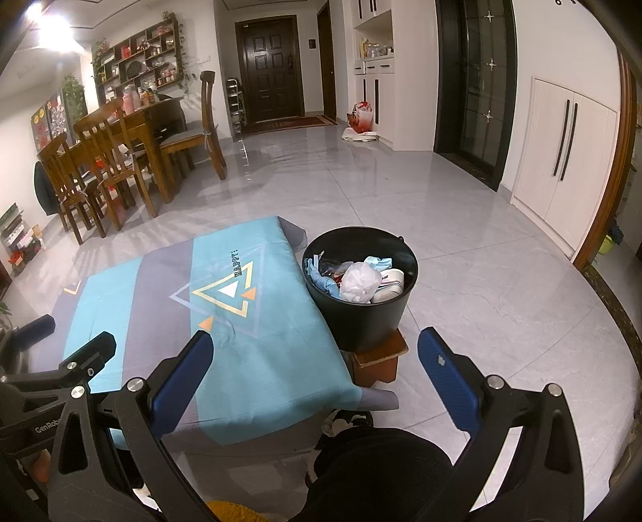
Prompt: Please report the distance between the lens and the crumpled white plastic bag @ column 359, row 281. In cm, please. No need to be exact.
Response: I'd say 42 centimetres.

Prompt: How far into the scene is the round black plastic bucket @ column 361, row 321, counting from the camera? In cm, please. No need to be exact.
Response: It's 40 centimetres away.

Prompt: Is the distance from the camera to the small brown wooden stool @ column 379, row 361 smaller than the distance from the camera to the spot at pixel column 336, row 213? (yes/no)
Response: yes

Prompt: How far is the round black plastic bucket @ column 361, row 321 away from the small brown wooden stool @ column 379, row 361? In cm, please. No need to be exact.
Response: Close to 15 centimetres.

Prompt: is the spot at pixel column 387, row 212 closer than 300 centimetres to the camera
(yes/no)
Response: yes

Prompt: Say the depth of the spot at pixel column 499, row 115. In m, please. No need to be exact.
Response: It's roughly 1.34 metres from the lens.

